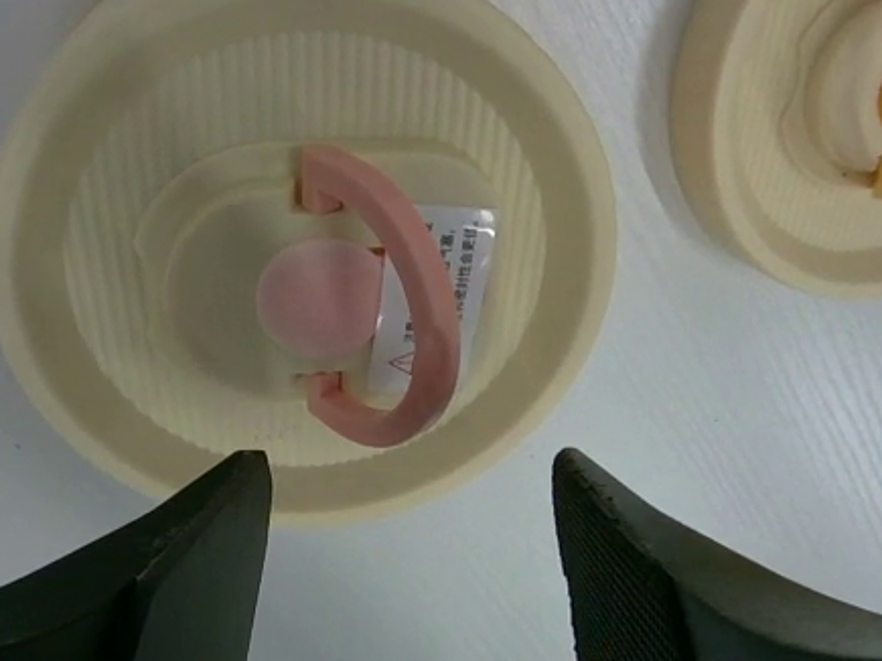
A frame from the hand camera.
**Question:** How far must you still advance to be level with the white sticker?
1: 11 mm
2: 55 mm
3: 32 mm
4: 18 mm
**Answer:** 3

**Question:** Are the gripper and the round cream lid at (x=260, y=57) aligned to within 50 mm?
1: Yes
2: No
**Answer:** 2

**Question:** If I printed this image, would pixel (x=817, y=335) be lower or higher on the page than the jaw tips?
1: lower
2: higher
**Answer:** 2

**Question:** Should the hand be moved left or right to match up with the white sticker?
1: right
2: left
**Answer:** 1

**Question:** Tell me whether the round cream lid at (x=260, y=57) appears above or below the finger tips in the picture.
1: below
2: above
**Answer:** 2

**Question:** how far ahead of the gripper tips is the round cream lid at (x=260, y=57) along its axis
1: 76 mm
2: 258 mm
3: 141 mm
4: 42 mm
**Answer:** 4

